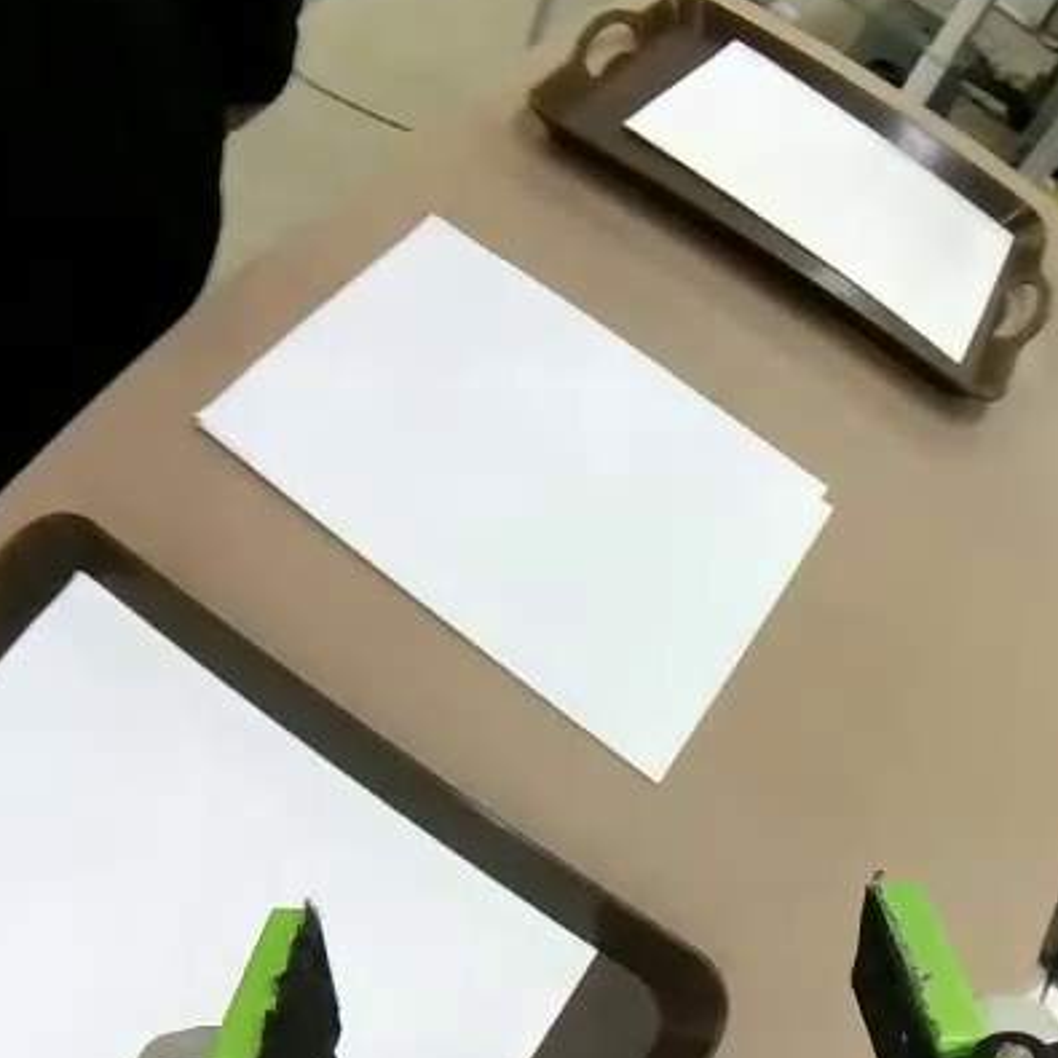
[INFO] the paper at (510, 462) end-to-end length: 11.8in
[INFO] the paper at (510, 462)/the sheet at (743, 121) closer to camera: the paper
[INFO] Euclidean distance the paper at (510, 462) to the tray at (630, 54): 16.5in
